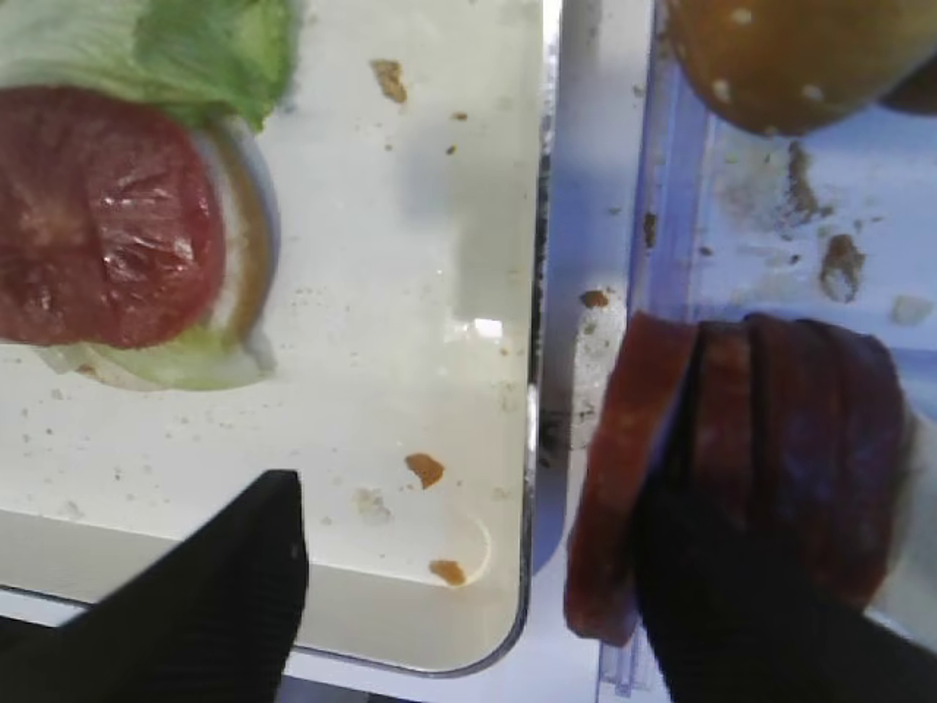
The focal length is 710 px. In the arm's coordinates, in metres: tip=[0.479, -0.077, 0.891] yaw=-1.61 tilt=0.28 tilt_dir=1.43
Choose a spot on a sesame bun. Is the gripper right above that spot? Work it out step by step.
Sesame bun: at (776, 51)
Where the gripper would land: (531, 399)
Error right in the image ~ 0.036 m
Error up in the image ~ 0.073 m
Image right, in the arm's axes = (cos(yaw), sin(yaw)) = (cos(-1.61), sin(-1.61)) = (-0.039, -0.999)
Image up, in the arm's axes = (-sin(yaw), cos(yaw)) = (0.999, -0.039)
Move = error right * image right + error up * image up = 0.036 * (-0.039, -0.999) + 0.073 * (0.999, -0.039) = (0.072, -0.039) m
Goal = tip + move = (0.479, -0.077) + (0.072, -0.039) = (0.551, -0.116) m
Distance to move = sqrt(0.072**2 + (-0.039)**2) = 0.082 m
Lined up (within 0.02 m)? 0.082 >= 0.02, so no
